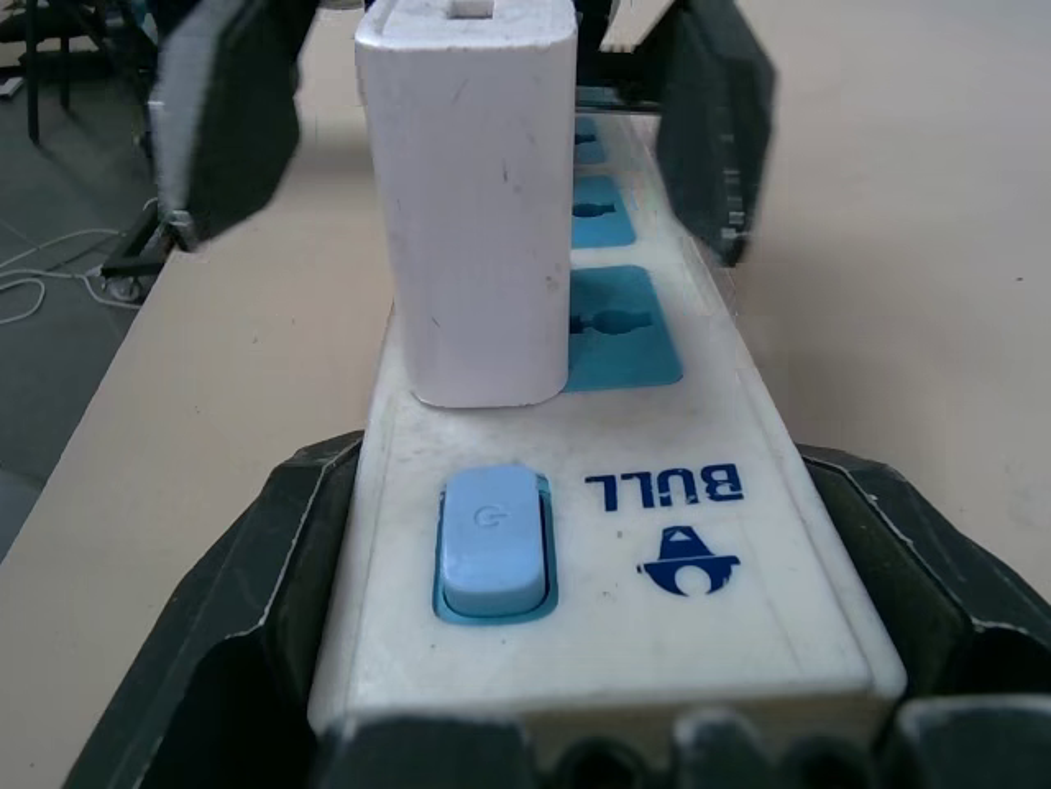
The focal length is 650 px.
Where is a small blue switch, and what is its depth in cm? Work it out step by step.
Position in the image: (490, 551)
Edges: (440, 540), (542, 540)
Span in the image = 542 - 440 = 102 px
True span ≈ 1.1 cm
Depth = focal length · true span / span in the image = 650 · 1.1 / 102 = 7.0 cm
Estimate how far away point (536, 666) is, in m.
0.06
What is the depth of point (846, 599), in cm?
6.4
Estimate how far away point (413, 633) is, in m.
0.06
